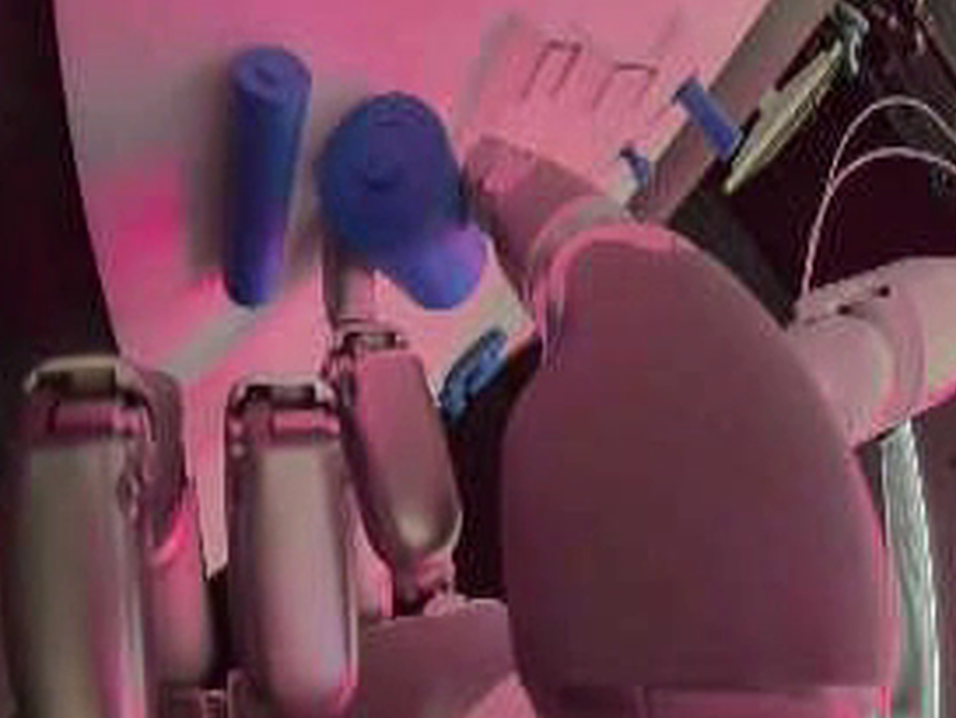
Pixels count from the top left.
Q1. What is the longest measurement of the blue cylinder in inches?
A1. 1.9

Q2. Depth of the blue cylinder from the viewer in inches?
A2. 3.2

